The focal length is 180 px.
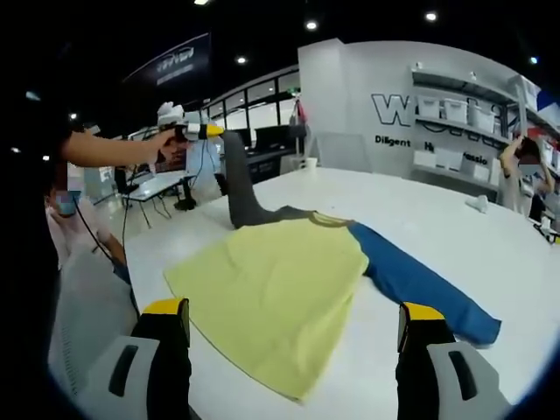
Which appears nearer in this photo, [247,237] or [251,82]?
[247,237]

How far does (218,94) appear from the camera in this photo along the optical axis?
4.20 m

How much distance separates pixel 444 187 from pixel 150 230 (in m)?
2.90

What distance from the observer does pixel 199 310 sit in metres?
0.25

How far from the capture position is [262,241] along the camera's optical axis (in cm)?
43.3

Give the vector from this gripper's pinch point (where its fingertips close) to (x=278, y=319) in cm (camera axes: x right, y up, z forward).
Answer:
(-2.8, -9.0, 11.1)

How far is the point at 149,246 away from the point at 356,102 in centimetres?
286.3

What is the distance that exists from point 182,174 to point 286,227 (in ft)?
1.80

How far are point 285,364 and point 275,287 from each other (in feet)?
0.47

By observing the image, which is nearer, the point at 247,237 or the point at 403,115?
the point at 247,237

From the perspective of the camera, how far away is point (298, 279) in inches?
12.33

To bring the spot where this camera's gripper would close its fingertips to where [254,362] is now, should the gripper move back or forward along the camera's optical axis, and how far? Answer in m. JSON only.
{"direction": "forward", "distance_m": 0.047}

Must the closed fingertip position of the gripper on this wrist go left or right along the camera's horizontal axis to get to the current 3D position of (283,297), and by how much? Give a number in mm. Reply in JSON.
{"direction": "left", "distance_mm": 23}

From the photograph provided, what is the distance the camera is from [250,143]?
3.05 meters

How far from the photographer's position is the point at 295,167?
2.50 meters

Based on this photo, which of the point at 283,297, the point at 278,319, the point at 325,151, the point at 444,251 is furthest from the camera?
the point at 325,151

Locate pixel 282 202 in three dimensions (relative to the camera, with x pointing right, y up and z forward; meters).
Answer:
(-0.029, 0.060, 0.662)

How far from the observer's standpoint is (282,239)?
0.44 meters

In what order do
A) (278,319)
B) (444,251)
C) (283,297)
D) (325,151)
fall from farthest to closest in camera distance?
(325,151), (444,251), (283,297), (278,319)

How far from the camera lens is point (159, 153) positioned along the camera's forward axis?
36.8cm

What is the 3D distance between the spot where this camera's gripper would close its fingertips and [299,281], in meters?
0.19

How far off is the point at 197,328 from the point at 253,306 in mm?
99

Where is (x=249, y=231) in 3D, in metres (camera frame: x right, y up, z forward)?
(-0.106, -0.032, 0.478)

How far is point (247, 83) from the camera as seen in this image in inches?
140.14

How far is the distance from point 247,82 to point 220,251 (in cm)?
472.6

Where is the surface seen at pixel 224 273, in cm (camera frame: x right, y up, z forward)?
(-12.9, -10.6, 33.6)

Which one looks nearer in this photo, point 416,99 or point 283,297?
point 283,297
